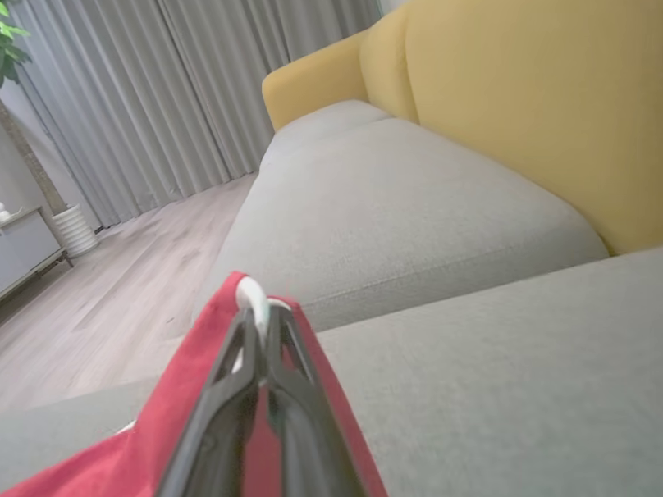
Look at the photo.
### How much depth separates point <629, 243> from point <157, 133> (inches)? Tell me briefly.
116.3 inches.

### Quick one: point <494, 204> or point <94, 323>, which is farther out from the camera? Answer in a sentence.
I'd go with point <94, 323>.

### Which one is farther, camera-wise: point <635, 138> or point <276, 31>? Answer in a sentence.
Point <276, 31> lies farther out.

### Report the depth value at point <104, 444>. Report lengths in inches. Answer in a sentence.
I'd say 10.8 inches.

### How far apart, point to point, are point <104, 444> and point <494, 204> (inches)? Tell me briefly.
roughly 20.7 inches

### What is the direct line distance between point <276, 31> and point <635, 138> (inches)? Tell me briefly.
Close to 129.8 inches.

### How far apart are point <94, 323> and point <629, 243> in real space, point to point (inches)? Answer in a sentence.
That's roughly 68.9 inches.

